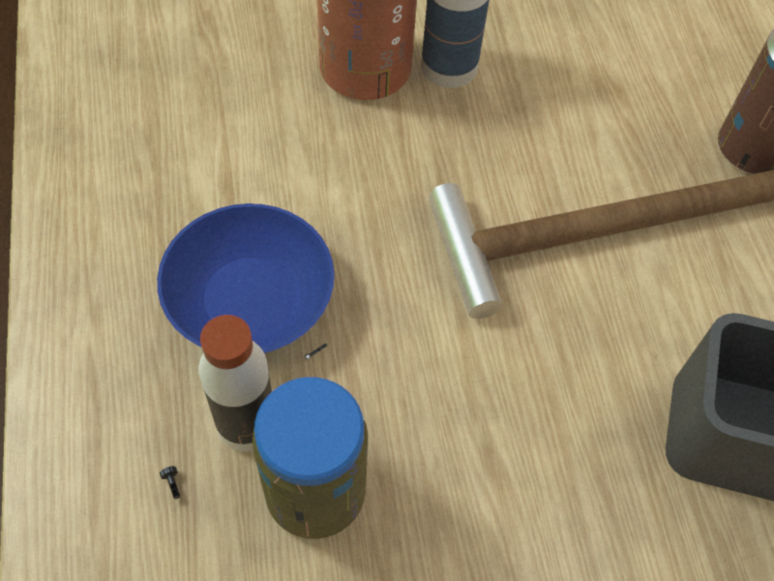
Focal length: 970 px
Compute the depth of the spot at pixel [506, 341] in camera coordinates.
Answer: 28.7 inches.
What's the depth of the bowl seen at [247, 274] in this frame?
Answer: 29.4 inches.
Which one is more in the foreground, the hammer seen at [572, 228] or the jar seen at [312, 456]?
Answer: The jar.
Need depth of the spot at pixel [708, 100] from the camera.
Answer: 33.7 inches.
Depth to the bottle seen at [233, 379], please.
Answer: 23.1 inches.
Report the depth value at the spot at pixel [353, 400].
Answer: 22.5 inches.
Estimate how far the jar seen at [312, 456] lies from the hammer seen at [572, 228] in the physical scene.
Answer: 12.3 inches.
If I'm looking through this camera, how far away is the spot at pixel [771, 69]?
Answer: 28.6 inches.
